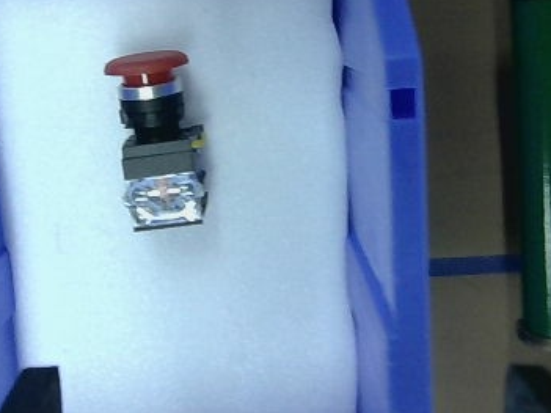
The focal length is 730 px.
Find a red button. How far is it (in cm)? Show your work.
Position in the image: (151, 68)
Endpoints: (105, 73), (182, 64)
Size in pixels = √((182 − 105)² + (73 − 64)²) = 78 px
Real size ≈ 3.4 cm
Distance = focal length × real size ÷ size in pixels = 730 × 3.4 ÷ 78 = 31.8 cm
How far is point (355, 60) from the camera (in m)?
0.304
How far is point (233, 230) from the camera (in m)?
0.361
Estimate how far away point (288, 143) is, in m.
0.353
